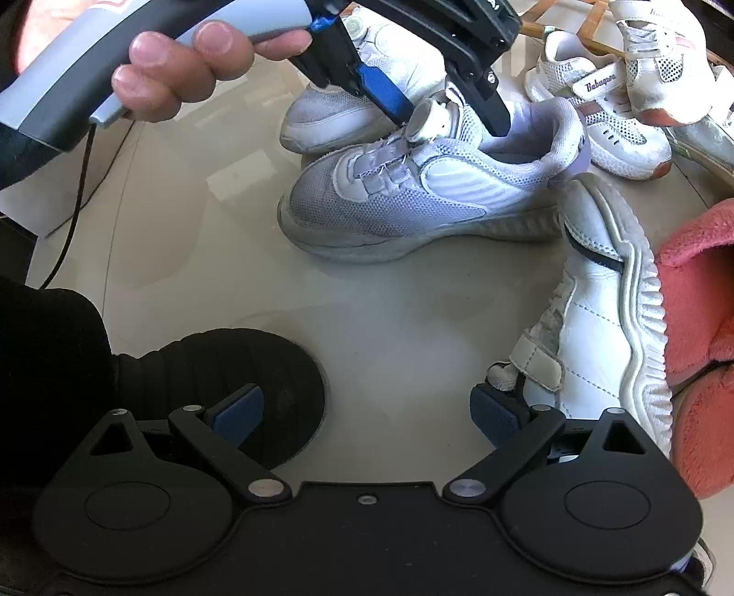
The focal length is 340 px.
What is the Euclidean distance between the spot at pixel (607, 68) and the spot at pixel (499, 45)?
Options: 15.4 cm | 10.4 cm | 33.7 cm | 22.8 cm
15.4 cm
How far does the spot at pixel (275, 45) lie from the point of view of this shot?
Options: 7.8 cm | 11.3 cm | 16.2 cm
11.3 cm
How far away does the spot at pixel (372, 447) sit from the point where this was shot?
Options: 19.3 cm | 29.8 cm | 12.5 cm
19.3 cm
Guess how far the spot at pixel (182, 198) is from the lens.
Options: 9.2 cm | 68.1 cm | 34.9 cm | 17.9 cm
34.9 cm
